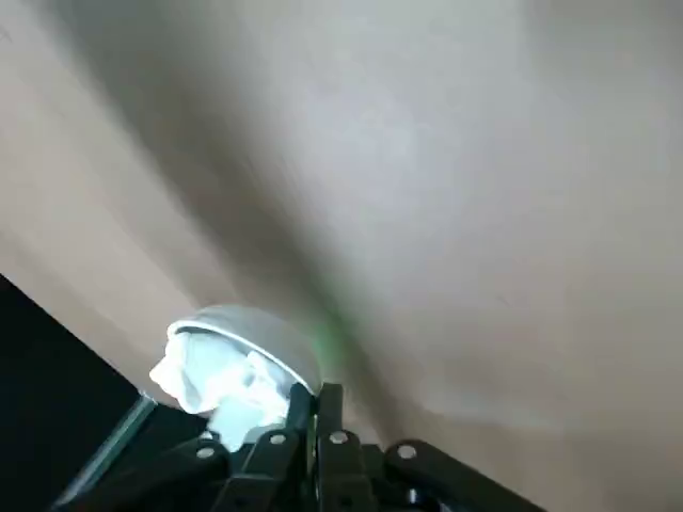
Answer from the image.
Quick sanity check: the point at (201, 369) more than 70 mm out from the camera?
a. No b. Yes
b
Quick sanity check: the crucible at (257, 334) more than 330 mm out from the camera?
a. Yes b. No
b
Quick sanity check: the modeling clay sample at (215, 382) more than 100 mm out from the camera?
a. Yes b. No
a
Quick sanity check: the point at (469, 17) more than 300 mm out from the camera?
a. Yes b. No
b
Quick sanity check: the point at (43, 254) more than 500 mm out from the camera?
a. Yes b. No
a
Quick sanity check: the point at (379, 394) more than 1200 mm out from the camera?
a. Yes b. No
b
